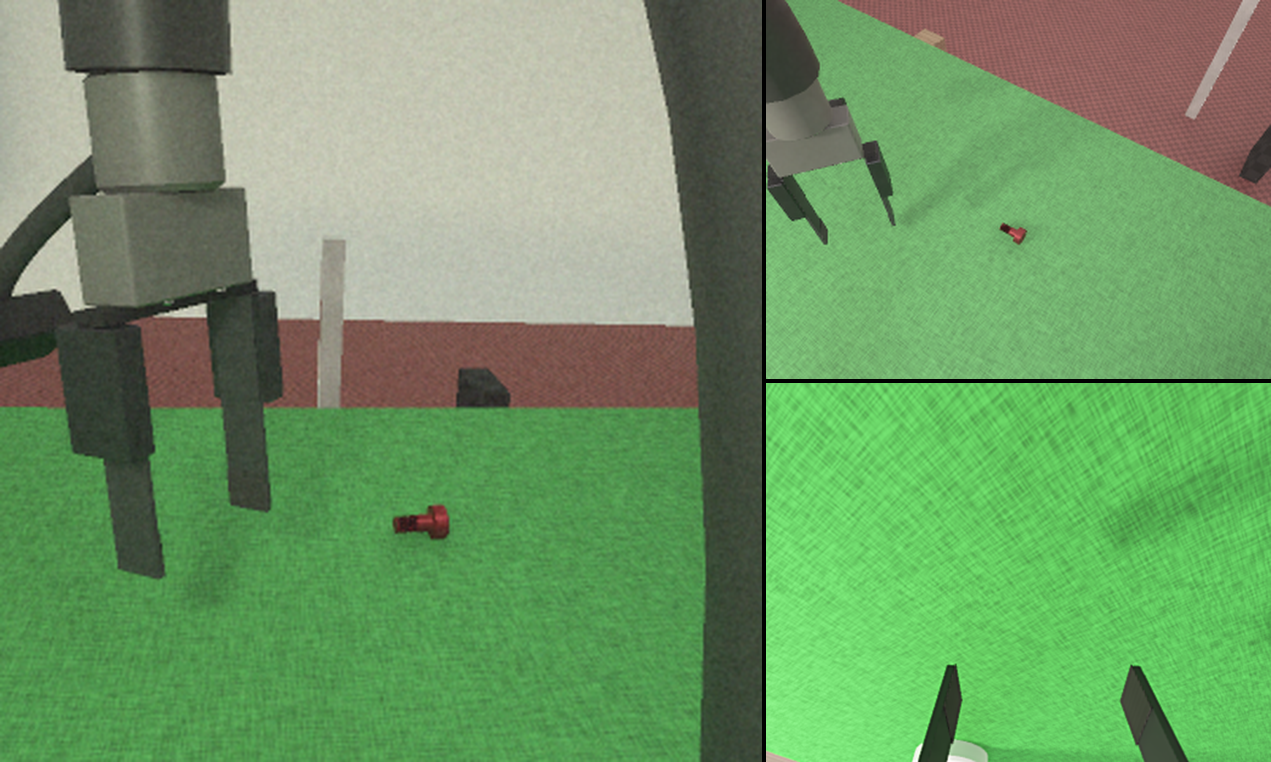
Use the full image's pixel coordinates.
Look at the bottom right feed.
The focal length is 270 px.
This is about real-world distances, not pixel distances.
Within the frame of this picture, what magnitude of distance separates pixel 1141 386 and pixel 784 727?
436 mm

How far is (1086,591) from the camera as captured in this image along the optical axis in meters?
0.180

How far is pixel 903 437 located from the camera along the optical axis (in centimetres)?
13.0

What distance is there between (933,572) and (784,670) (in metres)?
0.183

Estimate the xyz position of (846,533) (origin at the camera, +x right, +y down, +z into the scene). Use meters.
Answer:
(-0.100, -0.022, 0.158)

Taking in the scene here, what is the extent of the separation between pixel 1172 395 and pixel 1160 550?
7.7 cm

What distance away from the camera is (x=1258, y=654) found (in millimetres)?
214

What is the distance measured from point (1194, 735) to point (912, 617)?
1.062 ft

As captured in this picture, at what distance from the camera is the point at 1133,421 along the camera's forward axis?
0.414 feet

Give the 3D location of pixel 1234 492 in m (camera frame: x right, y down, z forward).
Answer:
(0.111, -0.040, 0.143)

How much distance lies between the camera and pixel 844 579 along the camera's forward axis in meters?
0.176

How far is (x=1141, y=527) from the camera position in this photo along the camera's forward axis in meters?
0.155

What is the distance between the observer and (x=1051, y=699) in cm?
25.3

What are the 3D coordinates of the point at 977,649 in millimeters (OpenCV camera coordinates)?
(-33, 63, 213)

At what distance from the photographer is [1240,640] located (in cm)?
20.5

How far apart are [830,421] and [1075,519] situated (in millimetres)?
126

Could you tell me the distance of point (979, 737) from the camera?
0.977 ft
